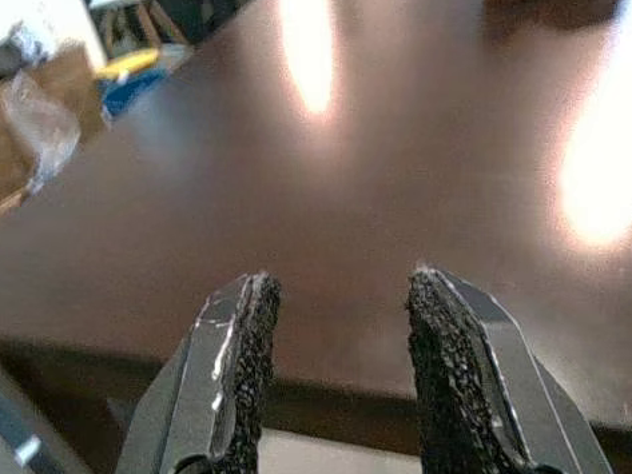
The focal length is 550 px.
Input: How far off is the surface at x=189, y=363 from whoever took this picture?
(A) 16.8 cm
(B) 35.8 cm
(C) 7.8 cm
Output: C
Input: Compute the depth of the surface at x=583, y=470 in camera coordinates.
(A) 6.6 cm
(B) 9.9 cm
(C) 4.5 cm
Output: A
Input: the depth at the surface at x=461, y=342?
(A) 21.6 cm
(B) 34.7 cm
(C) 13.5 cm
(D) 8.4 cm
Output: D
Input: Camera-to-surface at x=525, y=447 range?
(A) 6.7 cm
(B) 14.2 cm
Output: A
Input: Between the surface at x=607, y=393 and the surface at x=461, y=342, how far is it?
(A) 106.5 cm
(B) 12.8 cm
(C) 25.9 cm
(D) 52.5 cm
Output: B
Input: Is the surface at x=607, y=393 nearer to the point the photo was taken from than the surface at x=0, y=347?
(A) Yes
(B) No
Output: A
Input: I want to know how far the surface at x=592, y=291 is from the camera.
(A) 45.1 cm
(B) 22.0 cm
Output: B
